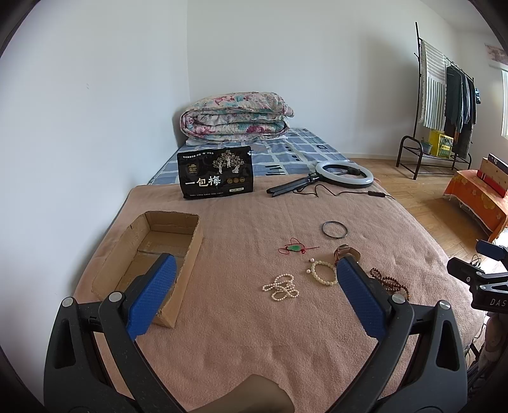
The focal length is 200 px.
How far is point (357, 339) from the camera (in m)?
0.226
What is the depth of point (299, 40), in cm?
124.9
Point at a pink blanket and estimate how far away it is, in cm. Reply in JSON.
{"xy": [309, 343], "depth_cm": 23.5}
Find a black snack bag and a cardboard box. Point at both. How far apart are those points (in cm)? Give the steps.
Black snack bag: pixel (207, 172), depth ≈ 58.6 cm
Cardboard box: pixel (156, 233), depth ≈ 45.8 cm
Difference in the image plane ≈ 20.2 cm
Depth difference = 58.6 - 45.8 = 12.8 cm
Distance = √(difference in the image plane² + depth difference²) = √(20.2² + 12.8²) = 23.9 cm
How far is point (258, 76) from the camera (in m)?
1.418
